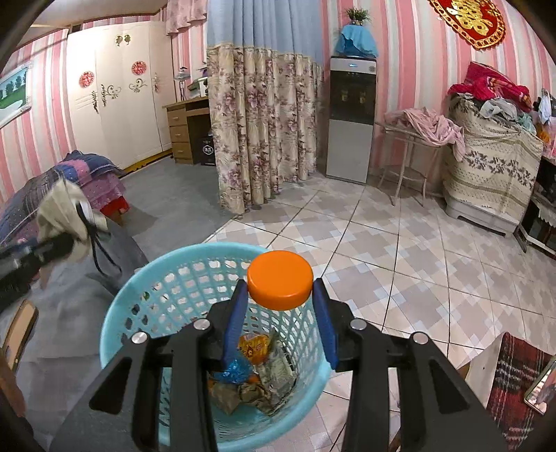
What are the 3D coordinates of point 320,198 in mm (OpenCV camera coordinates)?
(284, -202, 1436)

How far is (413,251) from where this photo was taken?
957 mm

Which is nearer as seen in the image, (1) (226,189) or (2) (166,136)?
(1) (226,189)

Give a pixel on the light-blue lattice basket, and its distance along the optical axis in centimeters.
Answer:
(139,296), 22.4 centimeters

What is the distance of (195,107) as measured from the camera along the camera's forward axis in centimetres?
180.1

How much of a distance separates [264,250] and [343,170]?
155.5cm

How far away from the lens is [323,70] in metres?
1.456

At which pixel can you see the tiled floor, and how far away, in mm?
[382,250], 984 mm

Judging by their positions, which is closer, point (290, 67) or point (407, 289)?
point (407, 289)

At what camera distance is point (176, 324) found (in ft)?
0.935

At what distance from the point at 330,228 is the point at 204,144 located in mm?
1627

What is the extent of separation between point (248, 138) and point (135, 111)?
2.183 m

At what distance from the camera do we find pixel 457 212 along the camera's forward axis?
116.5 cm

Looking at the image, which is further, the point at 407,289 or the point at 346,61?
the point at 346,61

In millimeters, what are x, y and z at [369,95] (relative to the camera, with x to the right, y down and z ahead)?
(662, -963, 1239)

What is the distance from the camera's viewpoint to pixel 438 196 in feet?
4.684

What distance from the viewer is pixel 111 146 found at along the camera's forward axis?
6.145 feet

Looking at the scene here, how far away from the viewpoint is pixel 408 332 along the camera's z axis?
1.998ft

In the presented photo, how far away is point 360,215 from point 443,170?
969mm
